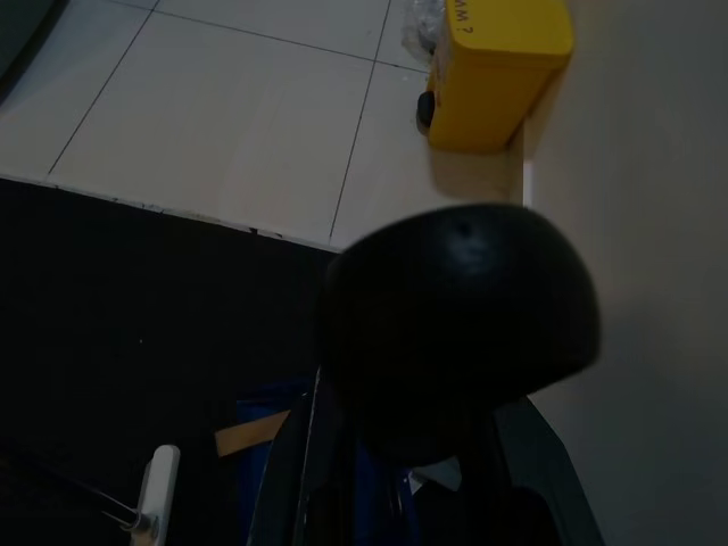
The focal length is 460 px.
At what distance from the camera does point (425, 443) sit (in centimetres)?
7.9

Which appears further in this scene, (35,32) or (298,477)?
(35,32)

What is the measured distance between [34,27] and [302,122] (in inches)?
22.48

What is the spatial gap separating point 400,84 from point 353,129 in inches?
7.01

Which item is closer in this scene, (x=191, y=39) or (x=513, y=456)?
(x=513, y=456)

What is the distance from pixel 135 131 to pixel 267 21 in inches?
16.49

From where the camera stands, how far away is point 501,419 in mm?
76

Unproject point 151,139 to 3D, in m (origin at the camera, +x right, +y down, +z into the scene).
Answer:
(-0.415, -0.252, 0.895)

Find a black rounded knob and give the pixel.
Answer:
[461, 319]

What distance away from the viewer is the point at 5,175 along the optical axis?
82.7 centimetres

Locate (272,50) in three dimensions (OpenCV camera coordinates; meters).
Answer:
(-0.208, -0.491, 1.034)

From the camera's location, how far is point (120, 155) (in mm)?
872

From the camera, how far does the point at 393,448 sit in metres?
0.08

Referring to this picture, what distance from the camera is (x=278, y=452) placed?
74 millimetres

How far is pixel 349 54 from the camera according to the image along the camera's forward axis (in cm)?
106.3

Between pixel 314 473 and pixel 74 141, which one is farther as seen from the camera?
pixel 74 141

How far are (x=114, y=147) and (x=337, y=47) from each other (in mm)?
535

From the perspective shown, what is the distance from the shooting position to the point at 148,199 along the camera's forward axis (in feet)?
2.76
